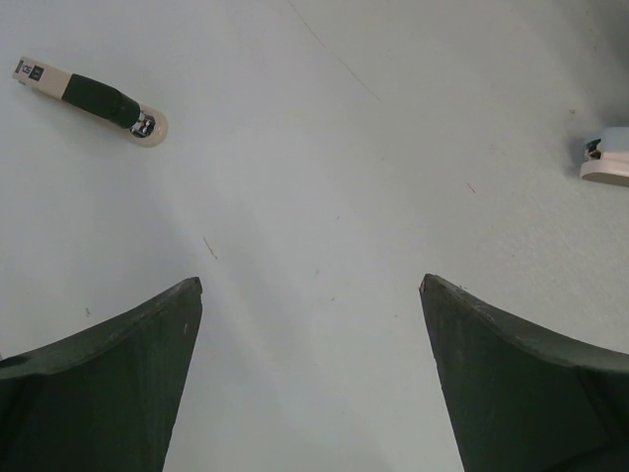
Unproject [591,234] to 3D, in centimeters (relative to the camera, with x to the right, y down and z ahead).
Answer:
(22.8, -0.1, 31.3)

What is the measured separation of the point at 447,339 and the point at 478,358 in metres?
0.020

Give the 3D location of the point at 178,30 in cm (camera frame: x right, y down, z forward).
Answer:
(-13.6, -20.6, 38.8)

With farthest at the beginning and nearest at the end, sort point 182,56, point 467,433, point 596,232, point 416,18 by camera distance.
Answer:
point 182,56, point 416,18, point 596,232, point 467,433

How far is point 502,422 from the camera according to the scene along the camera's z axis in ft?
0.263

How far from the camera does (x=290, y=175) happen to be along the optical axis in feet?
1.175

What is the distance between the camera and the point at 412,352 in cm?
32.9

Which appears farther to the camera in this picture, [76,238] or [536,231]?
[76,238]

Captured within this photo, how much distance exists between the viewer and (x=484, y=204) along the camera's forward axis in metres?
0.328

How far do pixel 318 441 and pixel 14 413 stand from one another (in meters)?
0.325

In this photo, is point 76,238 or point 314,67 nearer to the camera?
point 314,67

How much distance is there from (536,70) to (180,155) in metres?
0.332

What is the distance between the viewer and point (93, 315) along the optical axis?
1.238ft

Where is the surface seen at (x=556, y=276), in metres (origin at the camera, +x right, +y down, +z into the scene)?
(0.200, 0.033, 0.316)

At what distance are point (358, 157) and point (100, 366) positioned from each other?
11.76 inches

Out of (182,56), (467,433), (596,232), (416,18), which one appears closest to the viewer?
(467,433)

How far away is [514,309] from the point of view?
0.319m

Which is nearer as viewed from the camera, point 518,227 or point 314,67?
point 518,227

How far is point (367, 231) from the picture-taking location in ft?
1.121

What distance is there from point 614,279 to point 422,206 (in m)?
0.164

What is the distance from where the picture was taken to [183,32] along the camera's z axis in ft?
1.269

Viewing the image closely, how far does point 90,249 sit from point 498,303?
1.265 feet

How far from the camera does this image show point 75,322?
0.380 meters
